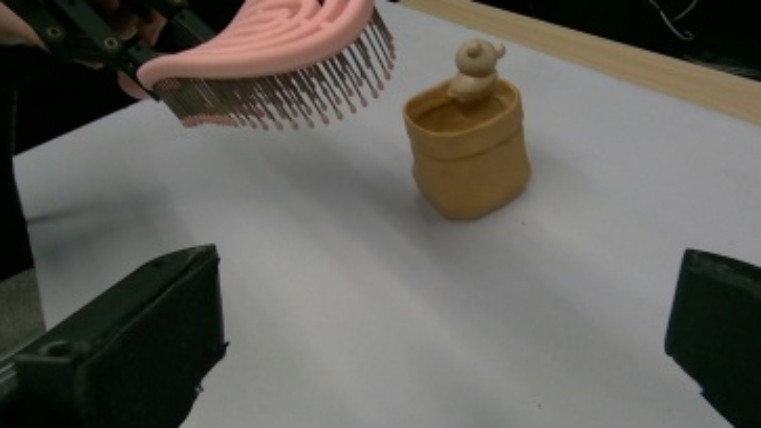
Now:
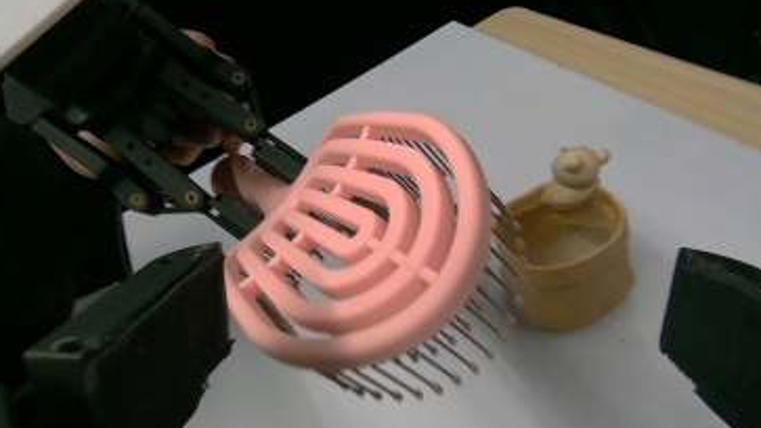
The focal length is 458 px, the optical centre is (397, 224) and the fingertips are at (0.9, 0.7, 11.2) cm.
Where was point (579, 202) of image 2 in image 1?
[480, 92]
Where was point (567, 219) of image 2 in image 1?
[470, 119]
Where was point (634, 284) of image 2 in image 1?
[531, 178]
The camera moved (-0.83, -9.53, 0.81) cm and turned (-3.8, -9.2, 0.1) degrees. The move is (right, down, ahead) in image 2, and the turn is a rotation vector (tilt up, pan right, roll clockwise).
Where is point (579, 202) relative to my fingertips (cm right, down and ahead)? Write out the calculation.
Match in image 1: (480, 92)
Lens distortion: small
With the camera's turn undone = (480, 92) rotated by (3.8, 9.2, -0.1) degrees = (562, 51)
Shift in y = 51 − 202 = -151 px
Pixels from centre = 51 − 224 = -173 px
Depth = (focal length × move down − pixels from centre × move ahead) / shift = (458 × (-9.53) − (-173) × 0.81) / (-151) = (-4364.74 − (-140.13)) / (-151) = -4224.61 / (-151) = 28.0 cm
Right of the camera = (x − centre x) × depth / focal length = (579 − 397) × 28.0 / 458 = 11.1 cm
Down from the camera = (y − centre y) × depth / focal length = (202 − 224) × 28.0 / 458 = -1.3 cm
Offset = (right, down, depth) − fingertips = (11.1, -1.3, 28.0) − (0.9, 0.7, 11.2) = (10.2, -2.0, 16.8) cm
Between the fingers? no
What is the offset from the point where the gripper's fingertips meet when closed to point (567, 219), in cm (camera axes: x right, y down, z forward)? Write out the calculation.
Match in image 1: (470, 119)
Lens distortion: small
With the camera's turn undone = (470, 119) rotated by (3.8, 9.2, -0.1) degrees = (550, 81)
Shift in y = 81 − 219 = -138 px
Pixels from centre = 81 − 224 = -143 px
Depth = (focal length × move down − pixels from centre × move ahead) / shift = (458 × (-9.53) − (-143) × 0.81) / (-138) = (-4364.74 − (-115.83)) / (-138) = -4248.91 / (-138) = 30.8 cm
Right of the camera = (x − centre x) × depth / focal length = (567 − 397) × 30.8 / 458 = 11.4 cm
Down from the camera = (y − centre y) × depth / focal length = (219 − 224) × 30.8 / 458 = -0.3 cm
Offset = (right, down, depth) − fingertips = (11.4, -0.3, 30.8) − (0.9, 0.7, 11.2) = (10.5, -1.0, 19.6) cm
Between the fingers? no
